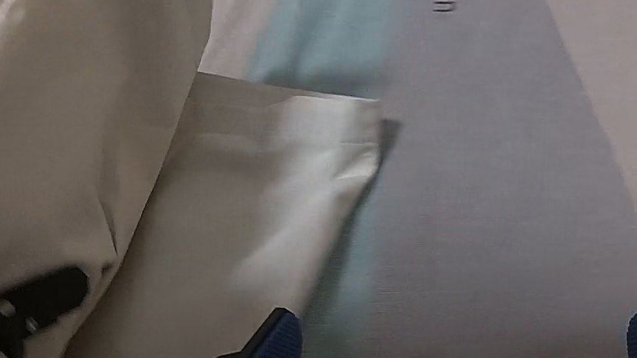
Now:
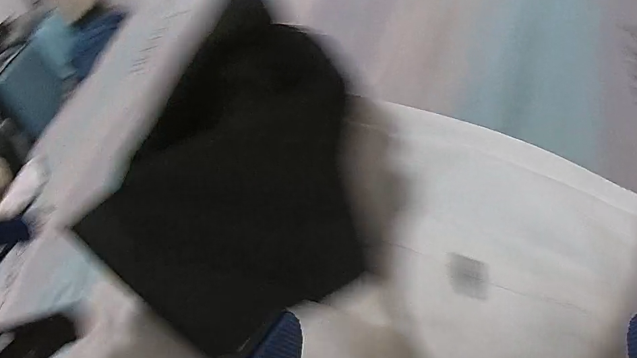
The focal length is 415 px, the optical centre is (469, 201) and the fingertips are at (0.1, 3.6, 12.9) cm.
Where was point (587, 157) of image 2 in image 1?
[375, 68]
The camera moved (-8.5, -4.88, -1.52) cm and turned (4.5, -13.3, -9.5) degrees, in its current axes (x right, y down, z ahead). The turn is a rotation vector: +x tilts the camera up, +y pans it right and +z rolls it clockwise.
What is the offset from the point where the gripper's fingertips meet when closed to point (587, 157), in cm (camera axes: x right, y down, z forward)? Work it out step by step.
Same point in image 1: (375, 68)
Lens distortion: too large to triangulate
Estimated depth ≈ 33.7 cm
Right of the camera ≈ 9.9 cm
Down from the camera ≈ -3.7 cm
From the fingertips = (right, down, depth) − fingertips = (9.9, -3.7, 33.7) − (0.1, 3.6, 12.9) = (9.8, -7.3, 20.8) cm
If I closed now, would that point be between the fingertips? no
